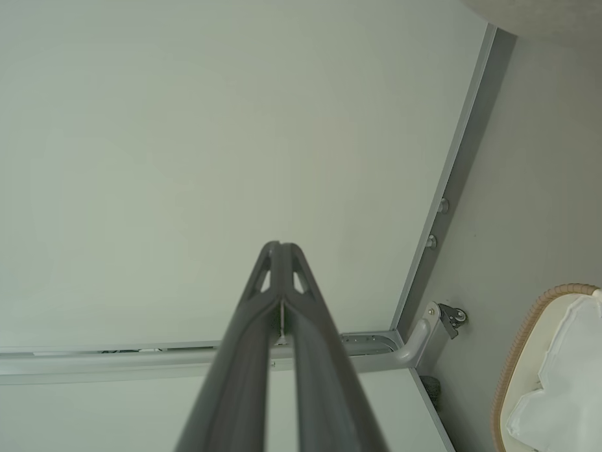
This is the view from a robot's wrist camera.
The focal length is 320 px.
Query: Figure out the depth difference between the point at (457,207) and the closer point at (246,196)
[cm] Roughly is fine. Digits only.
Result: 12
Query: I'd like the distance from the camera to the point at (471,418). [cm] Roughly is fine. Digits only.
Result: 73
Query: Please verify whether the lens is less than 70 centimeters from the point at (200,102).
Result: Yes.
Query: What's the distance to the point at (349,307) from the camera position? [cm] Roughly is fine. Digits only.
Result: 88
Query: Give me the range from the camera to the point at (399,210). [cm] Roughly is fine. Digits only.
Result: 73
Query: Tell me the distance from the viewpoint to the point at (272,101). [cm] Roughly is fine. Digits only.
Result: 57
